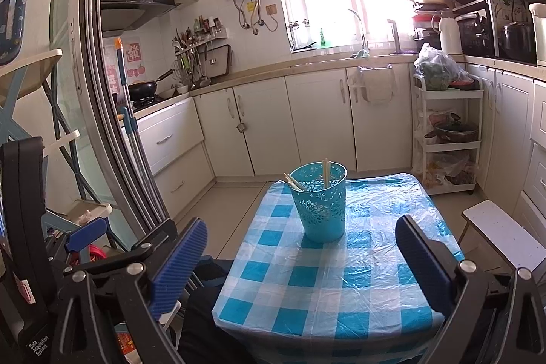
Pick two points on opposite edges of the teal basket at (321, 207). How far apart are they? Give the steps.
Physical span ≈ 19.4 cm
Opposite edges: (318, 162), (318, 242)
Span in pixels = 242 − 162 = 80 px
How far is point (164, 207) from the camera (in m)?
0.70
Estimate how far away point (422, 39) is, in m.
1.38
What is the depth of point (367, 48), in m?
1.54
